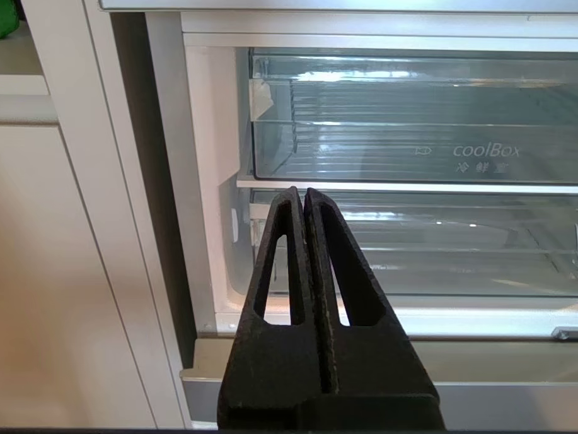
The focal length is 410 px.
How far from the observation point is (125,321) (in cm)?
53.8

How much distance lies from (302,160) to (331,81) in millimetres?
80

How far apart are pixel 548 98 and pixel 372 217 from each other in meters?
0.192

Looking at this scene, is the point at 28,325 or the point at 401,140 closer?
the point at 401,140

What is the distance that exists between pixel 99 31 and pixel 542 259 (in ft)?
1.695

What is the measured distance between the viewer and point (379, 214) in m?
0.436

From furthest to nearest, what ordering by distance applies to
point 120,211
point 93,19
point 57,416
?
point 57,416, point 120,211, point 93,19

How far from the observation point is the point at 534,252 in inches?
18.90

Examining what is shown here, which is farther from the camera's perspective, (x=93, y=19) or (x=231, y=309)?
(x=231, y=309)

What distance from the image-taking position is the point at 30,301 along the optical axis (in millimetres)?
513

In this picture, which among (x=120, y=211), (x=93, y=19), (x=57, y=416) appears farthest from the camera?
(x=57, y=416)

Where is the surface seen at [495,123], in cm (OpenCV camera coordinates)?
(19.4, -8.8, 39.2)

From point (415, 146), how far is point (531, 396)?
0.339 metres

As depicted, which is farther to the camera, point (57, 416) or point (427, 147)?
point (57, 416)

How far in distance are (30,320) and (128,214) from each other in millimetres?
259

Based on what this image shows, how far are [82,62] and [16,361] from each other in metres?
0.513

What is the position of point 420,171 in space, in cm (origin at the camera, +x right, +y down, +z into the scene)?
(13.1, -4.6, 41.3)

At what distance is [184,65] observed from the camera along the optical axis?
1.026ft

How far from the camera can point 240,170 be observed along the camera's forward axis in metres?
0.389

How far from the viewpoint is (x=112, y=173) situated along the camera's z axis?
0.392 meters

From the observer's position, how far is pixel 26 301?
0.511m

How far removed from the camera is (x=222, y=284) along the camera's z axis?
1.521 feet

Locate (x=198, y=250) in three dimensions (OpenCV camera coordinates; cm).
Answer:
(-9.6, 3.6, 42.9)
